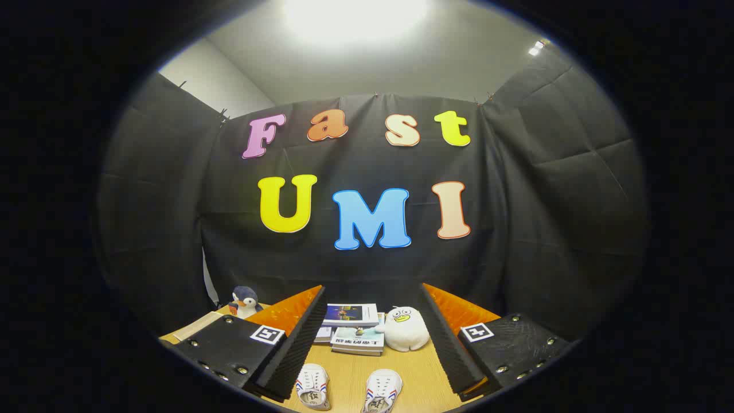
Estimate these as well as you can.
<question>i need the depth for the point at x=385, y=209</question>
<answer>896 millimeters.</answer>
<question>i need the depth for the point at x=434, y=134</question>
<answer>935 millimeters.</answer>
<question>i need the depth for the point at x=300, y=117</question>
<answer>986 millimeters.</answer>
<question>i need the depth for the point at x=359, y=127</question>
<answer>957 millimeters.</answer>
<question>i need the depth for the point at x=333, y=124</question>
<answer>975 millimeters.</answer>
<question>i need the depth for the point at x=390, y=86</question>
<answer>2120 millimeters.</answer>
